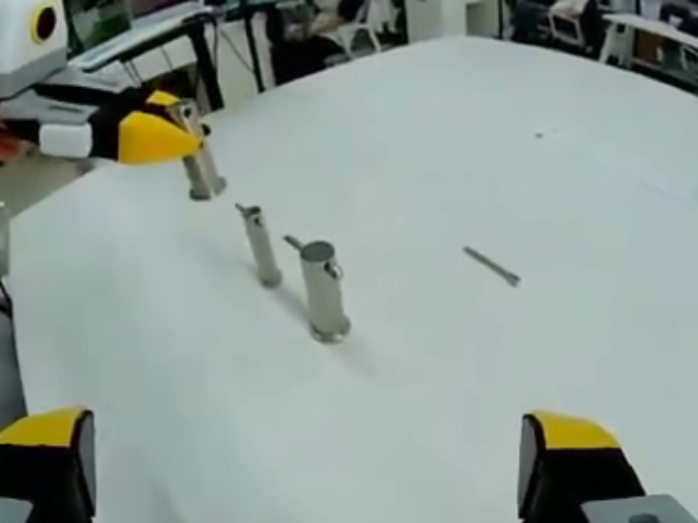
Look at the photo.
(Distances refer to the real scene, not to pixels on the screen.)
The Euclidean distance from the point at 153,520 to the point at 416,373 measures 16.7 cm.
The distance of the point at 537,301 from the point at 330,44 is about 248.7 cm.
A straight line from the point at 31,85 to the point at 396,78 would be 60.8 cm long.
The distance between the camera and the point at 153,520 comes out to 15.7 cm.
The point at 396,78 lies at roughly 66.4 cm from the camera.
The z-distance from the camera to the point at 31,85 is 17.6 cm.
Ranking the point at 330,44 and the point at 537,301 by depth, the farther comes out as the point at 330,44.
Comparing the point at 416,373 with the point at 416,36, the nearer to the camera is the point at 416,373.
